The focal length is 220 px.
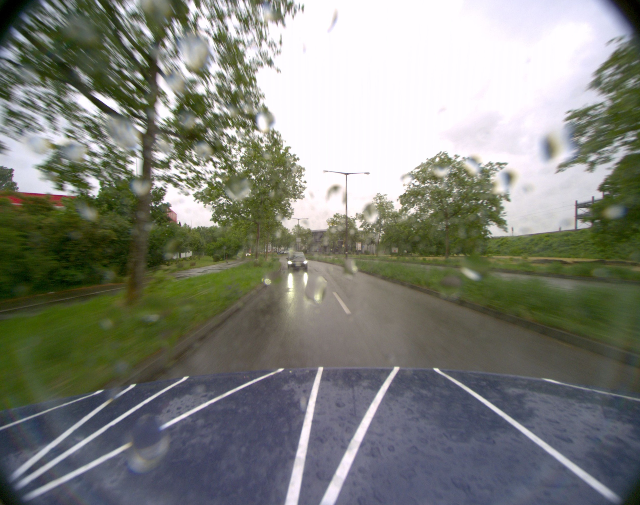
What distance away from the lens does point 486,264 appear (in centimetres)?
1524

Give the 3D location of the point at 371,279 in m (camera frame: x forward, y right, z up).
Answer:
(12.97, 2.90, -1.41)

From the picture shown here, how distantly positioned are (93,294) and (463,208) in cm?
2465

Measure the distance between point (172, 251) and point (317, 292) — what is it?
50.8ft

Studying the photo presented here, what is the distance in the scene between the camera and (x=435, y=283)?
26.2ft

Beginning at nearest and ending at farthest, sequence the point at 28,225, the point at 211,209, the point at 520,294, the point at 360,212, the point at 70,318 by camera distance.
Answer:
the point at 520,294, the point at 70,318, the point at 28,225, the point at 211,209, the point at 360,212

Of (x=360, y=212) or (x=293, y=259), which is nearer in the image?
(x=293, y=259)

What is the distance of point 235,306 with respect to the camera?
6.69 meters

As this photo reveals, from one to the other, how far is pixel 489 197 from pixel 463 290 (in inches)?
654

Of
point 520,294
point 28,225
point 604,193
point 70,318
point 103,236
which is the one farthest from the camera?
point 604,193

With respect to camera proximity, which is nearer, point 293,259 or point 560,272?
point 560,272

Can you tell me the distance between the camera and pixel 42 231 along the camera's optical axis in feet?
34.5

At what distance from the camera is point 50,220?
10285 mm

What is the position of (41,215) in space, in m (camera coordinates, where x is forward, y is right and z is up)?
(10.52, -13.09, 1.85)

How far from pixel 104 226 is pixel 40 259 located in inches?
133

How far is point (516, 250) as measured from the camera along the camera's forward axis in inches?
2001

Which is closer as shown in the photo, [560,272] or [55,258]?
[55,258]

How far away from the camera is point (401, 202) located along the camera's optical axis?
74.4ft

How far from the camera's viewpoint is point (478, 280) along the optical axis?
6653mm

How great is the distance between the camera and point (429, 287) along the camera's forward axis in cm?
784

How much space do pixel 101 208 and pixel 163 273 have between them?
2308 centimetres

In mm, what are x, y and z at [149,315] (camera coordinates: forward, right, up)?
(4153, -3175, -1127)

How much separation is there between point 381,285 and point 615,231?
92.0 ft
